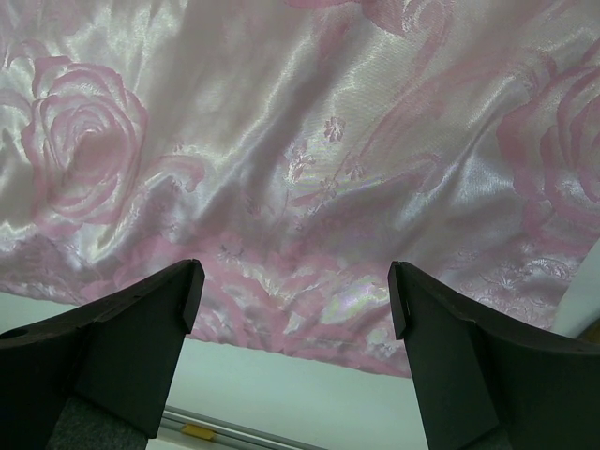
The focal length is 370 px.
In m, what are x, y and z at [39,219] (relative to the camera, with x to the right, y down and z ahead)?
(-0.210, -0.002, 0.285)

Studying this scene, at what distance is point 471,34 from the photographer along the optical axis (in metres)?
0.186

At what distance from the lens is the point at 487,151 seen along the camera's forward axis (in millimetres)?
194

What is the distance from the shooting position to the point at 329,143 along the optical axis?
221 millimetres

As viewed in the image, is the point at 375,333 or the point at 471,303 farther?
the point at 375,333

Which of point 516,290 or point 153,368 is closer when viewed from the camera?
point 153,368

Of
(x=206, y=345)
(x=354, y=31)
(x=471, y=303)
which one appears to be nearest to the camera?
(x=471, y=303)

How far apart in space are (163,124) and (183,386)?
0.869ft

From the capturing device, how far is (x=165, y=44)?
23.2 cm

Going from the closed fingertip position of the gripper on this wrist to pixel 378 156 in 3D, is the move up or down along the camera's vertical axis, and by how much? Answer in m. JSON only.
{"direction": "up", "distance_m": 0.057}

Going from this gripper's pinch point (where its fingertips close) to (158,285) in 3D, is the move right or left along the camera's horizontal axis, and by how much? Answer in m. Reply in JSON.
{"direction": "left", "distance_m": 0.041}

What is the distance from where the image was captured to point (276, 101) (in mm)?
223

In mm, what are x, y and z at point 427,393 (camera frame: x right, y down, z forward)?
(36, 51, 108)

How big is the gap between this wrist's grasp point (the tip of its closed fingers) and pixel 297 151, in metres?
0.101

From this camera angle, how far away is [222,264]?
0.285 meters

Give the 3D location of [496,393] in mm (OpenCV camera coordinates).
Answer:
(36, 32, 69)

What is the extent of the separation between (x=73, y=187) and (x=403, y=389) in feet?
1.013

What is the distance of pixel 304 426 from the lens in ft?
1.151

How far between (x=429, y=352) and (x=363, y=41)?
0.166 m

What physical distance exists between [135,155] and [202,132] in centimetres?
6.0

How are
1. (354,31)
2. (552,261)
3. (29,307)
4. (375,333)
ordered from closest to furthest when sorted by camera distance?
(354,31) → (552,261) → (375,333) → (29,307)

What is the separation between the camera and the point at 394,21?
193 mm

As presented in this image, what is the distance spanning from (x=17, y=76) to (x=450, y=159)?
310 mm

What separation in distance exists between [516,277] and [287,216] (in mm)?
154

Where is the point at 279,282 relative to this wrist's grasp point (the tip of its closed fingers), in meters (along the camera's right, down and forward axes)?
(-0.016, 0.027, 0.132)

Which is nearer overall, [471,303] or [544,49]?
[471,303]

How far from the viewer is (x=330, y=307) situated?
279mm
